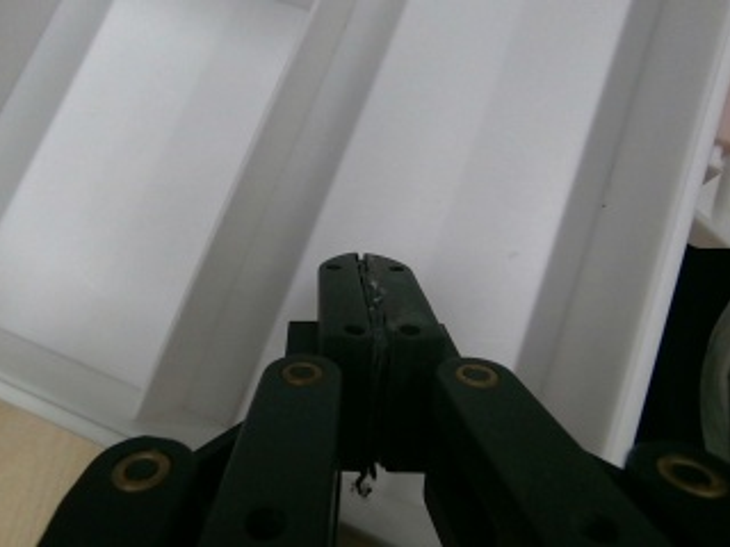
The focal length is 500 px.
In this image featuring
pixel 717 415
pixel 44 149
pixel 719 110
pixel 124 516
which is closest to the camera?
pixel 124 516

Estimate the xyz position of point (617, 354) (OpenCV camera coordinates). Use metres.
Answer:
(0.048, 0.015, 0.098)

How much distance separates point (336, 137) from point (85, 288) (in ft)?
0.236

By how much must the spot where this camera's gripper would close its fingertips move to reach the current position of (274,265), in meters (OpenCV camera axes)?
(-0.021, -0.010, 0.008)

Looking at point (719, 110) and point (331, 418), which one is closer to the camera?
point (331, 418)

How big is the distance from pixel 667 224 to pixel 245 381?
0.092 metres

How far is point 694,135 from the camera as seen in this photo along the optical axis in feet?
0.323

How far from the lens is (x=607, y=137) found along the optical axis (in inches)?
4.90

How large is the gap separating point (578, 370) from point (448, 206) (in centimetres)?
4.7

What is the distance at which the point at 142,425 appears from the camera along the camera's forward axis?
3.84 inches

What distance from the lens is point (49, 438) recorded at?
0.666ft

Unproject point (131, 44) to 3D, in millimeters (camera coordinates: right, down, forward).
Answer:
(-62, -61, 126)

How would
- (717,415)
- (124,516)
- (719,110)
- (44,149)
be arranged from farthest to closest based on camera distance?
(717,415) > (44,149) > (719,110) > (124,516)

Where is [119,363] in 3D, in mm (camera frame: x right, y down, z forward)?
(-57, 21, 111)

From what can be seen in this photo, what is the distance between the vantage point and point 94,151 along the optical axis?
121 millimetres

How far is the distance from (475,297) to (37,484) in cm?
20.3

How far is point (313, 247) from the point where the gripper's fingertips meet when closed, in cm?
2.0

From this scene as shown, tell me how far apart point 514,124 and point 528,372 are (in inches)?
2.38

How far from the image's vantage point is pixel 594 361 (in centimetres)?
10.4

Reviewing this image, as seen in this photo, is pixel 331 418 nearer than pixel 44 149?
Yes

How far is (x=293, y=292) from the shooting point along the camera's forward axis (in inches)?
4.71

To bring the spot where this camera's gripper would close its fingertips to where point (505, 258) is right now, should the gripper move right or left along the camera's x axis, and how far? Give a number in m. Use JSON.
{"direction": "right", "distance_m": 0.034}

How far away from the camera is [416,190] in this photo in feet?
0.407

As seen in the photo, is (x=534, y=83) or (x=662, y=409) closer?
(x=534, y=83)

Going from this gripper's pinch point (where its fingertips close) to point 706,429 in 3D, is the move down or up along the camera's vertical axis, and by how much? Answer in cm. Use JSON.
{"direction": "down", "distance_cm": 6.7}

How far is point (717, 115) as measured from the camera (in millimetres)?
99

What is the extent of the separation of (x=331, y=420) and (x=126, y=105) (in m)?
0.105
